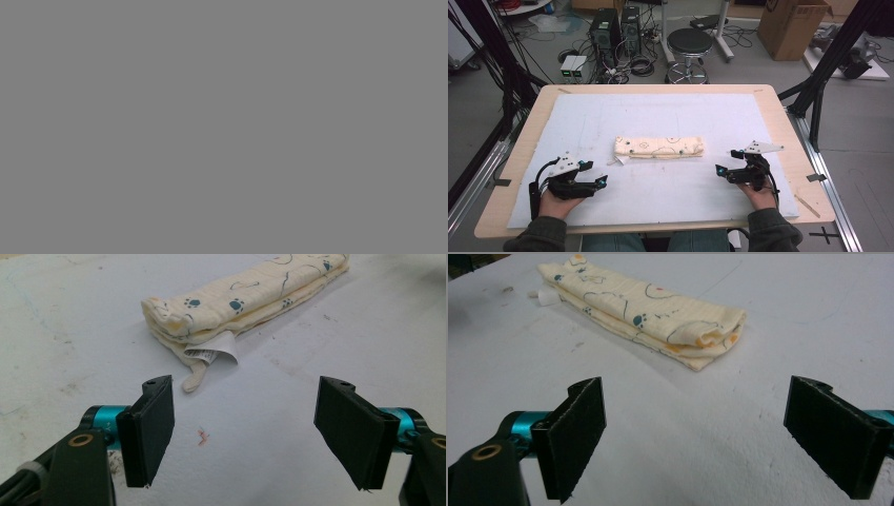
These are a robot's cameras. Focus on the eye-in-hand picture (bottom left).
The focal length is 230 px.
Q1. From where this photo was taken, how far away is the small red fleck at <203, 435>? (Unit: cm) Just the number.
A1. 15.2

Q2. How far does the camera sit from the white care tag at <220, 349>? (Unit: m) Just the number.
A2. 0.186

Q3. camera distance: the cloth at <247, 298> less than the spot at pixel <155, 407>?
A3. No

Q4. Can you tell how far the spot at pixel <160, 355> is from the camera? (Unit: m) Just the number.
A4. 0.198

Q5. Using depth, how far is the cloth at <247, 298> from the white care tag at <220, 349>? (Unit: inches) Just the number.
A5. 2.3

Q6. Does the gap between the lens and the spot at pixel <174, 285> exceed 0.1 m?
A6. Yes

